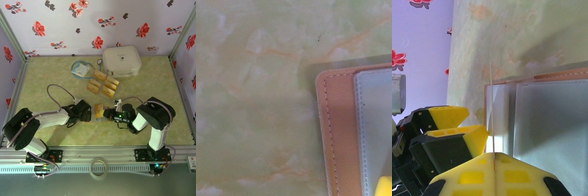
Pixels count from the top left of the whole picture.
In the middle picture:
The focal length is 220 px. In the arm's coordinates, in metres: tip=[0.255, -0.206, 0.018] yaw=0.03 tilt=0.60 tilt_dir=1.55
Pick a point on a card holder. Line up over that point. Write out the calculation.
Card holder: pixel (340, 155)
Going straight down, the gripper lands at: (267, 170)
Error right in the picture ~ 0.033 m
Error up in the picture ~ 0.007 m
Picture right, in the arm's axes = (cos(yaw), sin(yaw)) = (cos(0.03), sin(0.03)) = (1.000, 0.030)
Picture up, in the arm's axes = (-sin(yaw), cos(yaw)) = (-0.030, 1.000)
Move = error right * picture right + error up * picture up = 0.033 * (1.000, 0.030) + 0.007 * (-0.030, 1.000) = (0.033, 0.008) m
Goal = tip + move = (0.255, -0.206) + (0.033, 0.008) = (0.288, -0.198) m
Distance to move = sqrt(0.033**2 + 0.008**2) = 0.034 m
Already lined up (within 0.02 m)? 0.034 >= 0.02, so no
